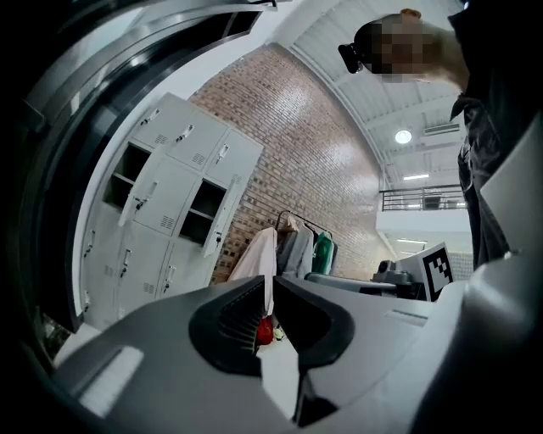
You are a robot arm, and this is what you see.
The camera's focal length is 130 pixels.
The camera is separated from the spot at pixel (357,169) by 3.14 metres.
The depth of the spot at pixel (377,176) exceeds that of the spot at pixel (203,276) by 3.78 metres.
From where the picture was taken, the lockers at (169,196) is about 0.66 metres away.
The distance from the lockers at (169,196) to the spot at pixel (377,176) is 6.76 metres.
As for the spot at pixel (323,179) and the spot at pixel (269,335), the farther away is the spot at pixel (323,179).
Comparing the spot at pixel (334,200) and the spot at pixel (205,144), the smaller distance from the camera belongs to the spot at pixel (205,144).
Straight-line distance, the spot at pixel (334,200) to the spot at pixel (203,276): 2.47 metres.
